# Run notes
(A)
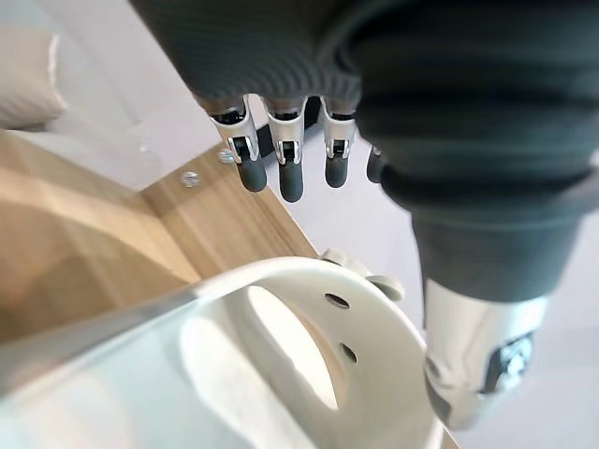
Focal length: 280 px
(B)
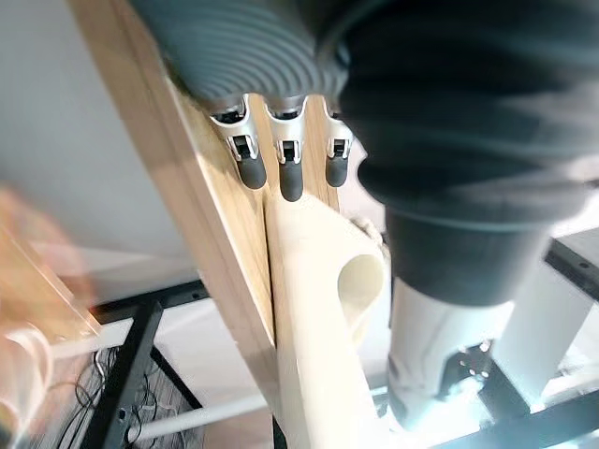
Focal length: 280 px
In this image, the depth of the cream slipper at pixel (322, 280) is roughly 12cm.
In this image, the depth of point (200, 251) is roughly 7cm.
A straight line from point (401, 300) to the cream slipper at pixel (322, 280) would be 6cm long.
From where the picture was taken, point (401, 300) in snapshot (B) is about 7cm away.
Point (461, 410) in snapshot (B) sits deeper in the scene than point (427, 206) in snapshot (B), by 2cm.
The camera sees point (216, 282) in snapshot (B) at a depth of 7cm.
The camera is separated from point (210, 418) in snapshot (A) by 9cm.
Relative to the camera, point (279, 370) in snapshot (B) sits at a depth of 9cm.
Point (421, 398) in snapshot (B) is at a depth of 7cm.
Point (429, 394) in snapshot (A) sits 7cm from the camera.
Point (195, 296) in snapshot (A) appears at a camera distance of 10cm.
